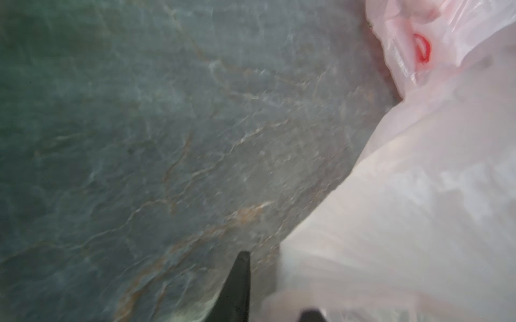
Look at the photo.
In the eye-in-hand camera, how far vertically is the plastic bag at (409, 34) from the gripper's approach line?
Up 121mm
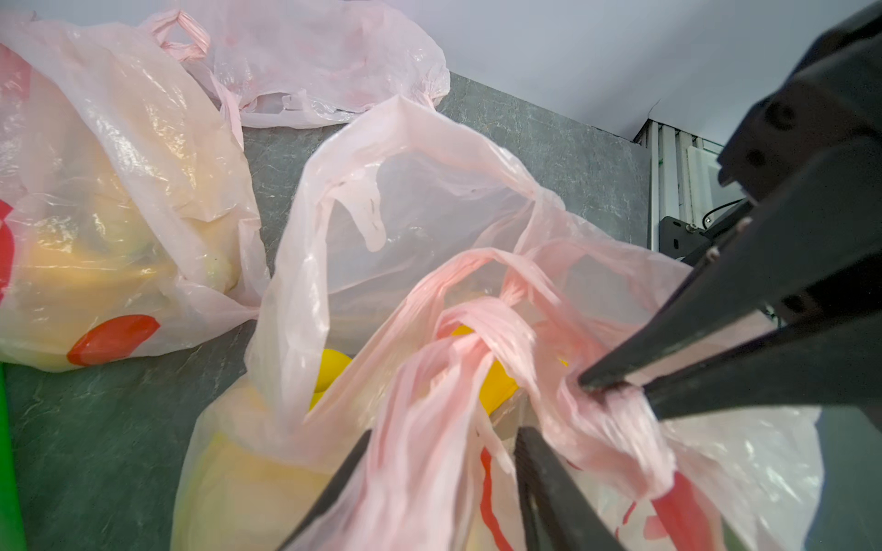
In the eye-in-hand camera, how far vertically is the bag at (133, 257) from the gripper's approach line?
Up 4mm
